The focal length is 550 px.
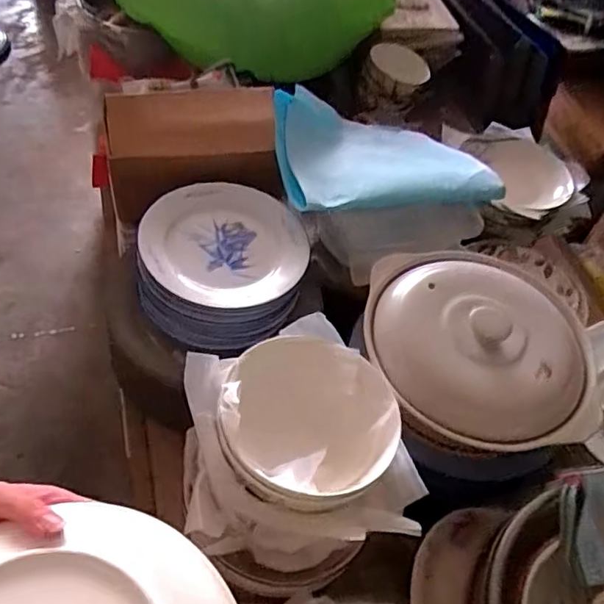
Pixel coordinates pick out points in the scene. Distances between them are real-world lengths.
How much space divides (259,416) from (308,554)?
126 mm

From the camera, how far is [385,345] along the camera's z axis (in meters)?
0.604

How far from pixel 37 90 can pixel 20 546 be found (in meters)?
2.468

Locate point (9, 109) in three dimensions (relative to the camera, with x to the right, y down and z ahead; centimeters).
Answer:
(-128.1, -84.6, 227.6)

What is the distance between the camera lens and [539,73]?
1302mm

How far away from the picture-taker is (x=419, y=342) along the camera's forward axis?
0.597m

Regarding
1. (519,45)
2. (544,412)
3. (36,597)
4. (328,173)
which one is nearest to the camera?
(36,597)

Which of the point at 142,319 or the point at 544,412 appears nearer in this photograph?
the point at 544,412

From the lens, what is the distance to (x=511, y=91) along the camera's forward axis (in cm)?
132.9

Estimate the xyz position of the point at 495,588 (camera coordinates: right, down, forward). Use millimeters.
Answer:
(172, 261, 533)

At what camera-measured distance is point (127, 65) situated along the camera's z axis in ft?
3.227

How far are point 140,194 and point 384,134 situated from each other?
0.375 m

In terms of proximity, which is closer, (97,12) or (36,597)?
(36,597)

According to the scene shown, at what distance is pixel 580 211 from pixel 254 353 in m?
0.667

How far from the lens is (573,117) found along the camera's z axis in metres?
1.951

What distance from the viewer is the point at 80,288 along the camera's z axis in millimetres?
1809

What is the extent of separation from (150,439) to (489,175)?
57.6 cm

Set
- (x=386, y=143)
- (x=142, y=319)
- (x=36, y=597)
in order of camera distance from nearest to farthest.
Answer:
(x=36, y=597) < (x=142, y=319) < (x=386, y=143)

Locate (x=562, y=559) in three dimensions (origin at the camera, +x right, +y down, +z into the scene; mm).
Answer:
(225, 227, 523)

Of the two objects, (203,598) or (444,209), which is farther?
(444,209)

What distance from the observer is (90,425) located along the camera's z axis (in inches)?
66.19

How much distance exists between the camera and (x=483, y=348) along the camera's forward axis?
0.585 meters

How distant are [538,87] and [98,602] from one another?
1.372m
